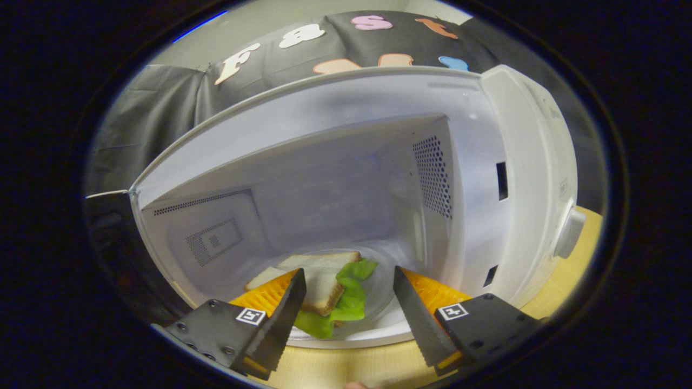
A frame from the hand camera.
Which sits closer to the camera, the spot at pixel <438, 111> or the spot at pixel <212, 222>, in this frame?
=> the spot at pixel <438, 111>
Does the gap between the lens and the spot at pixel <265, 78> exceed 20 centimetres?
=> yes
How far away from the viewer does the spot at pixel <472, 201> sit? Round it.
=> 7 centimetres
